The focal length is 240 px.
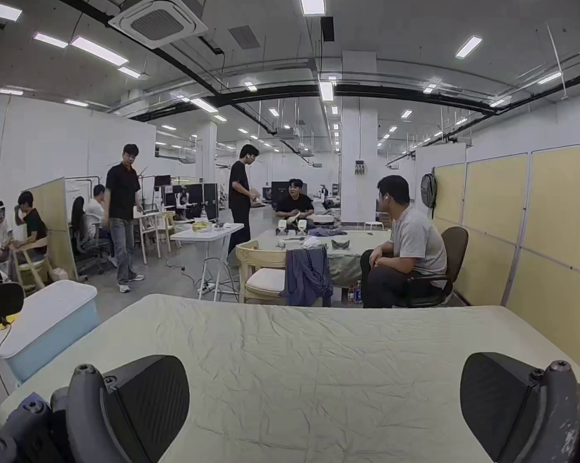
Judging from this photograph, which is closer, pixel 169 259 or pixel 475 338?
pixel 475 338

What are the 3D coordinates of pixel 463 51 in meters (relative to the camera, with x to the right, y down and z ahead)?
(4.462, -5.065, 4.223)

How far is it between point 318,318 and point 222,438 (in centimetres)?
67.0

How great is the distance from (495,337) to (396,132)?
8358mm

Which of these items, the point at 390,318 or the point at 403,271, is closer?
the point at 390,318

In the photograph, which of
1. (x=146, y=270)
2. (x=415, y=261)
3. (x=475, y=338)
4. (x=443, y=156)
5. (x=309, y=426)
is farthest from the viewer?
(x=146, y=270)

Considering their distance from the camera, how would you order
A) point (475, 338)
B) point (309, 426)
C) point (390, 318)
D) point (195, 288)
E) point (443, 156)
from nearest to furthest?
point (309, 426) < point (475, 338) < point (390, 318) < point (195, 288) < point (443, 156)

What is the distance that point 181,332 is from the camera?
911 mm

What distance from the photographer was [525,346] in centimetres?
56.2

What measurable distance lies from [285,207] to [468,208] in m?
2.325

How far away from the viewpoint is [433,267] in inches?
50.66

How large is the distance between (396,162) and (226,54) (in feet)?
21.488

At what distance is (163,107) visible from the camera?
6537 mm

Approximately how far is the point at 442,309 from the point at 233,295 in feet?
6.424

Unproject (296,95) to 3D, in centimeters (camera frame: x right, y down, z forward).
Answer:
(7.1, -360.6, 583.3)

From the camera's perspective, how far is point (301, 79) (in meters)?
5.848

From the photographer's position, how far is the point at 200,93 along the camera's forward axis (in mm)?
6421

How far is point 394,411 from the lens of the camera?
1.595ft

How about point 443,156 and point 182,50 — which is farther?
point 182,50

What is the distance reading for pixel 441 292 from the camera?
1310mm

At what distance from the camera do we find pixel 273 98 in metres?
6.016

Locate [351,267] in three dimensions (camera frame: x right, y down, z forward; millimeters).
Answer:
(526, 311, 2031)

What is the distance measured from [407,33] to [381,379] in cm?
718.6
